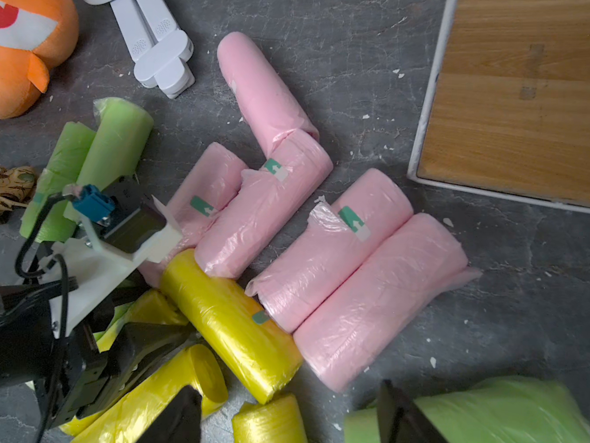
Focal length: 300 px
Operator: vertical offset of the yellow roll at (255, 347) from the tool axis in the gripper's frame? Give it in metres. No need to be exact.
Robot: Move the gripper 0.08 metres down.
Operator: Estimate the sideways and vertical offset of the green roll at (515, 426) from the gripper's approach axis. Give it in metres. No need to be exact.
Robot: You'd move 0.13 metres to the right and 0.09 metres down.
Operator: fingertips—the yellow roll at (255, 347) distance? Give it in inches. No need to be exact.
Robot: 5 inches from the fingertips.
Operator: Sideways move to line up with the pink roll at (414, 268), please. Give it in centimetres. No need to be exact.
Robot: 8 centimetres to the right, roughly.
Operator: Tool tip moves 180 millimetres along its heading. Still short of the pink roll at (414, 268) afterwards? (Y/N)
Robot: N
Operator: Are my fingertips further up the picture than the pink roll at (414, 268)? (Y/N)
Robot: N.
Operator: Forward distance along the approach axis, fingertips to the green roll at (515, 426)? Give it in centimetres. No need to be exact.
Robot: Around 5 centimetres to go.
